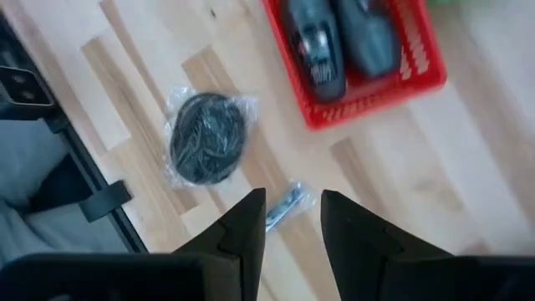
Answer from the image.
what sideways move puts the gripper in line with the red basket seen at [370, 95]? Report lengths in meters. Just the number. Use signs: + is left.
-0.082

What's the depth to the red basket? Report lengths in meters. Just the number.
0.244

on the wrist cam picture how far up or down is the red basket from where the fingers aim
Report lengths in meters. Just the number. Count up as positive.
0.017

